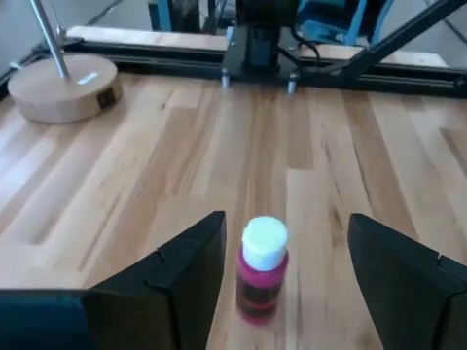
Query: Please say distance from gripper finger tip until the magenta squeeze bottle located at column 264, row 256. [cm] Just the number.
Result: 7.8
